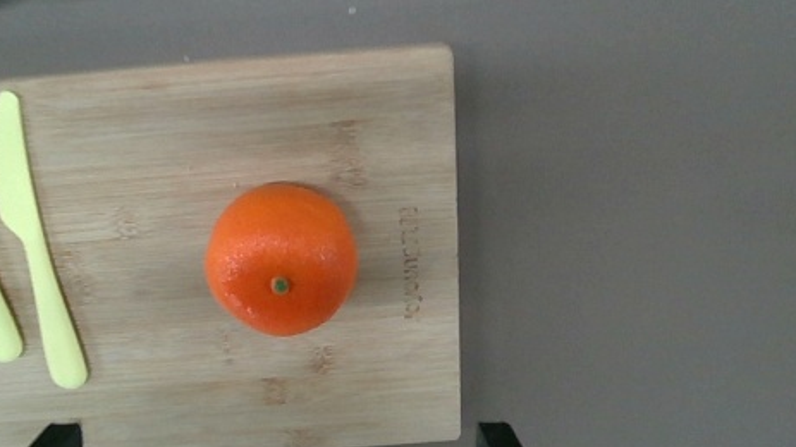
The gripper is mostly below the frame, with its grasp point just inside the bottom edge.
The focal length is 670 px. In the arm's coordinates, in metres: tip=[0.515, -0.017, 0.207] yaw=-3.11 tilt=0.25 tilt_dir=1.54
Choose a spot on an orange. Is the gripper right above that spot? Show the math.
Orange: at (281, 248)
Spot straight below the gripper: (306, 192)
Error right in the image: about -0.012 m
Error up in the image: about -0.018 m
Image right, in the arm's axes = (cos(yaw), sin(yaw)) = (cos(-3.11), sin(-3.11)) = (-1.000, -0.032)
Image up, in the arm's axes = (-sin(yaw), cos(yaw)) = (0.032, -1.000)
Move = error right * image right + error up * image up = -0.012 * (-1.000, -0.032) + (-0.018) * (0.032, -1.000) = (0.011, 0.018) m
Target = tip + move = (0.515, -0.017) + (0.011, 0.018) = (0.526, 0.001) m
Length of the move = sqrt(0.011^2 + 0.018^2) = 0.021 m
Lined up (within 0.02 m)? 0.021 >= 0.02, so no
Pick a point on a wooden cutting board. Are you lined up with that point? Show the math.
Wooden cutting board: at (140, 152)
Spot straight below the gripper: (306, 192)
Error right in the image: about -0.088 m
Error up in the image: about 0.015 m
Image right, in the arm's axes = (cos(yaw), sin(yaw)) = (cos(-3.11), sin(-3.11)) = (-1.000, -0.032)
Image up, in the arm's axes = (-sin(yaw), cos(yaw)) = (0.032, -1.000)
Move = error right * image right + error up * image up = -0.088 * (-1.000, -0.032) + 0.015 * (0.032, -1.000) = (0.088, -0.012) m
Target = tip + move = (0.515, -0.017) + (0.088, -0.012) = (0.603, -0.029) m
Length of the move = sqrt(0.088^2 + (-0.012)^2) = 0.089 m
Lined up (within 0.02 m)? 0.089 >= 0.02, so no
